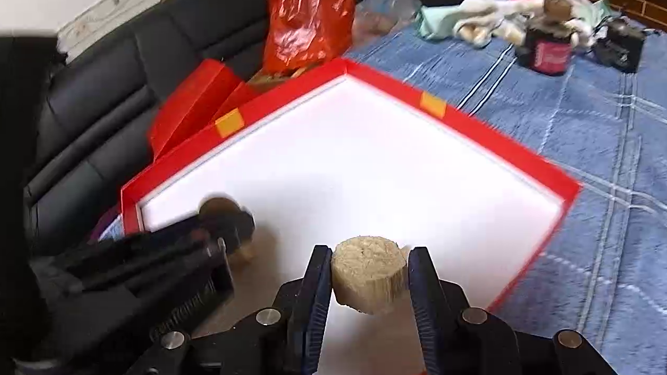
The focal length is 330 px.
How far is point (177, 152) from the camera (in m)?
0.256
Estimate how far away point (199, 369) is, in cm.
6.0
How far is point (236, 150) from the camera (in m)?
0.281
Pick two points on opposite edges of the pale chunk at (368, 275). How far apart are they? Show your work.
Physical size: about 3.0 cm
Edge pixels: (366, 314), (371, 235)
Size in pixels = sqrt((371 - 366)^2 + (314 - 235)^2) = 79 px
